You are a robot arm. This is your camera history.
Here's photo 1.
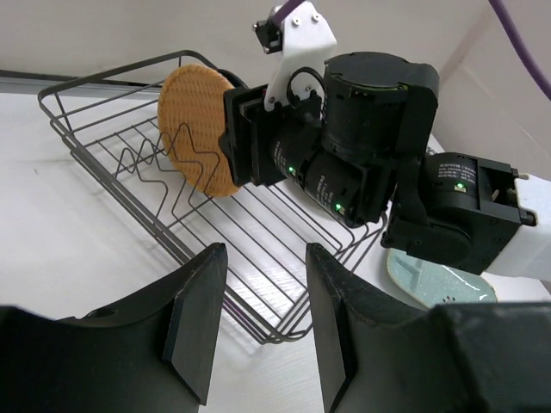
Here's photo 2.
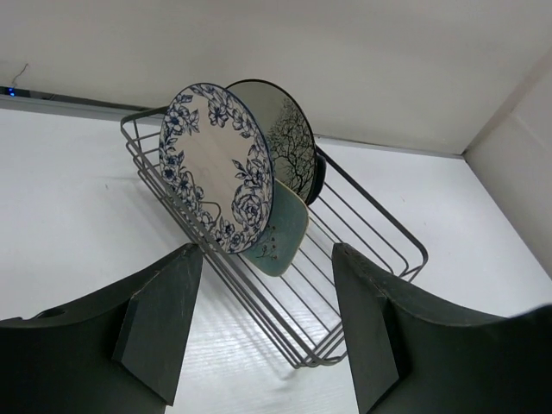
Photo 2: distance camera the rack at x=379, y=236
I'd estimate 61.1 cm.
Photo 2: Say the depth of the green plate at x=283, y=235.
Somewhere near 42.4 cm.
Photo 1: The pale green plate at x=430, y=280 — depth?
Close to 56.7 cm.
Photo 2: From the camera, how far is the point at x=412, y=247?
Maybe 63.2 cm.
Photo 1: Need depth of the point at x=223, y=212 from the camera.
About 50.4 cm from the camera.
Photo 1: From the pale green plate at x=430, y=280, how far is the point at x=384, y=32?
Roughly 51.8 cm.
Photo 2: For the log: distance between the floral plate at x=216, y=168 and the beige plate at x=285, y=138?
10.0 cm
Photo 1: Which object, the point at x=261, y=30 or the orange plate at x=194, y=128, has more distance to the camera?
My answer is the orange plate at x=194, y=128.
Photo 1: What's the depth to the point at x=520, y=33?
Somewhere near 72.6 cm.
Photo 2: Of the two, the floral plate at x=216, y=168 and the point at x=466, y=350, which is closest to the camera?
Pretty sure it's the point at x=466, y=350.
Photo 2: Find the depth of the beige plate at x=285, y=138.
The depth is 44.7 cm.
